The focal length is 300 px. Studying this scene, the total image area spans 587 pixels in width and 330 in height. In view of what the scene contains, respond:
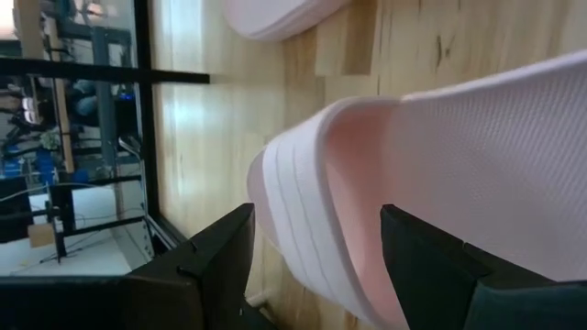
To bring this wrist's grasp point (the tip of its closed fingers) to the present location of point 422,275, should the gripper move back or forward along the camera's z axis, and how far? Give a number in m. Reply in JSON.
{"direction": "back", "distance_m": 0.033}

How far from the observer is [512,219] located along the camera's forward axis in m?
0.122

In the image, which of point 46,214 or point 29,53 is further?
point 46,214

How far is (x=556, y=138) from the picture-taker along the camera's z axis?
0.355 feet

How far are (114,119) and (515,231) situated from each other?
306.5 cm

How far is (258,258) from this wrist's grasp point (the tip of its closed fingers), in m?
0.186

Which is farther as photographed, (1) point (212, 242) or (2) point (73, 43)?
(2) point (73, 43)

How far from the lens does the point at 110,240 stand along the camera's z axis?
425.8 cm

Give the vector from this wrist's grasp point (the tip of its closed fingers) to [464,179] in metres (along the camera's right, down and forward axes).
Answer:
(0.066, -0.014, 0.023)

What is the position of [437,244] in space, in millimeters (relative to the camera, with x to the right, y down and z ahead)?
(35, 19, 73)

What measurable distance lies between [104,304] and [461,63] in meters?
0.148

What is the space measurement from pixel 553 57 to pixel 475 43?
0.028 metres

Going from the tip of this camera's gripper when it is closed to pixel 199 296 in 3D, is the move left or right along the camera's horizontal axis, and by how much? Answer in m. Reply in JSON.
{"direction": "left", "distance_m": 0.028}

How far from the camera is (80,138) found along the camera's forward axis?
9.110 feet

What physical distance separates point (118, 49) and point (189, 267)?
3.319 m

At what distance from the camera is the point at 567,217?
108mm

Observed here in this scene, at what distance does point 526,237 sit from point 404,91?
0.084m

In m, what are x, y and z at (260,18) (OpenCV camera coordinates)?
(-0.023, -0.098, 0.194)

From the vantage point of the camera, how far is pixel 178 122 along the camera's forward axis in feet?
1.284

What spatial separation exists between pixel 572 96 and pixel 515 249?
0.062 meters

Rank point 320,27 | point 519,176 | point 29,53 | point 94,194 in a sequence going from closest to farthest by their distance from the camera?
point 519,176
point 320,27
point 29,53
point 94,194

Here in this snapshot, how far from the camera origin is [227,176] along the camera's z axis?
0.996ft

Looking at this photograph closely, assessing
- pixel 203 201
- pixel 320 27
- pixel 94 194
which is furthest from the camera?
pixel 94 194

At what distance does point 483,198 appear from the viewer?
12.9cm

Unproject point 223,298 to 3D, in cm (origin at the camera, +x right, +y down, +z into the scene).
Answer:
(-1.7, 3.1, 7.0)

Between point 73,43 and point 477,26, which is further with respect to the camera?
point 73,43

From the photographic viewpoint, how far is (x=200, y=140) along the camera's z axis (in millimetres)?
344
